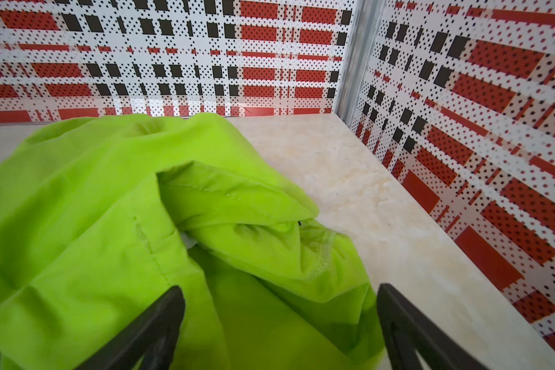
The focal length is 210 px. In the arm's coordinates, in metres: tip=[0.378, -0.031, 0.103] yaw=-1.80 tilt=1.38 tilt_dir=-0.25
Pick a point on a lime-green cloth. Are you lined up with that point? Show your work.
Lime-green cloth: at (111, 187)
Going straight down, the gripper lands at: (272, 358)
Offset right in the picture ≈ -0.095 m
Offset up in the picture ≈ 0.046 m
Picture right, in the arm's axes = (cos(yaw), sin(yaw)) = (cos(-1.80), sin(-1.80)) = (-0.227, -0.974)
Picture up, in the arm's axes = (-sin(yaw), cos(yaw)) = (0.974, -0.227)
Move = offset right * picture right + offset up * picture up = -0.095 * (-0.227, -0.974) + 0.046 * (0.974, -0.227) = (0.066, 0.082) m
Target = tip + move = (0.378, -0.031) + (0.066, 0.082) = (0.444, 0.051) m
Length of the move = sqrt(0.066^2 + 0.082^2) = 0.105 m
Lined up (within 0.02 m)? 0.105 >= 0.02, so no
